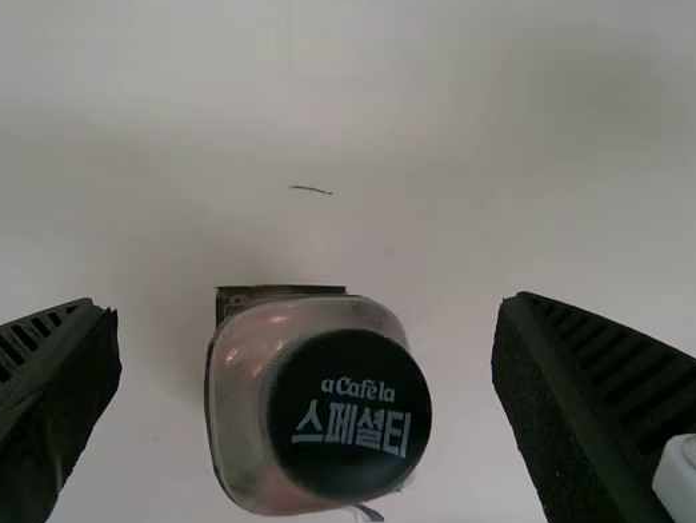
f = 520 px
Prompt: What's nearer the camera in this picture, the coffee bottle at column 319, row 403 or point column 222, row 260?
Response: coffee bottle at column 319, row 403

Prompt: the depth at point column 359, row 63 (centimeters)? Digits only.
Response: 31.9

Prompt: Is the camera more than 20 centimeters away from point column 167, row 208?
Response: yes

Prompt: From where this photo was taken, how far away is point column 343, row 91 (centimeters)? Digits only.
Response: 31.3

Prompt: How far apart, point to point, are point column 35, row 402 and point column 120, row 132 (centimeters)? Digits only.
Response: 22.9

